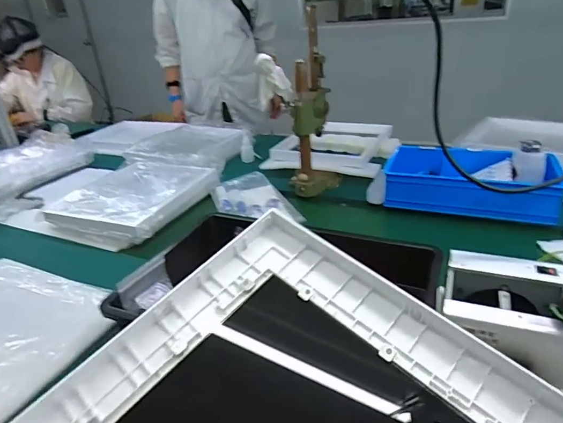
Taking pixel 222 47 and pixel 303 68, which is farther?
pixel 222 47

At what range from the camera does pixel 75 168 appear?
1.31m

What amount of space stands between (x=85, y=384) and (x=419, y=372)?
0.23 m

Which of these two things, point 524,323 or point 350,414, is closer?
point 524,323

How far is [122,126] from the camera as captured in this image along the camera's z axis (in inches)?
60.22

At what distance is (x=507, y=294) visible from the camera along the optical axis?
439 millimetres

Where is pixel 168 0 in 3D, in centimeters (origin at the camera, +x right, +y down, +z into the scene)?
(-46.1, -85.9, 164.1)

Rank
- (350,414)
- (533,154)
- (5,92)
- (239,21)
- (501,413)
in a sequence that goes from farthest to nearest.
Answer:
(5,92)
(239,21)
(350,414)
(533,154)
(501,413)

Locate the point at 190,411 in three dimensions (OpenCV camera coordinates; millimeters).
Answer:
(-188, 411, 838)

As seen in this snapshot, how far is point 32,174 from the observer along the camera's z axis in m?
1.20

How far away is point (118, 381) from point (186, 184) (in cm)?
74.3

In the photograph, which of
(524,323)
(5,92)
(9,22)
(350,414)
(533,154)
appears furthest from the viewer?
(5,92)

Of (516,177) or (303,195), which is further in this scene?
(303,195)

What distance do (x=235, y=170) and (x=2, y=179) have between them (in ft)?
2.20

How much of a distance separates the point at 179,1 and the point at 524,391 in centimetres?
178.4

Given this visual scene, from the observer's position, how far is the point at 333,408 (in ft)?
3.13

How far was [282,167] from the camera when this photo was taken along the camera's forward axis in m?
1.18

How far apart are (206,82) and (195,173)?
2.767 ft

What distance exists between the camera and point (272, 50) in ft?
6.12

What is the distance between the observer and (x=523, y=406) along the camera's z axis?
25.8cm

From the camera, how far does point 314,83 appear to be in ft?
3.15

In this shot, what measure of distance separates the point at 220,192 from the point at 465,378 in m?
0.82

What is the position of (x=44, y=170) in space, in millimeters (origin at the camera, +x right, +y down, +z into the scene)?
(-718, -125, 1235)
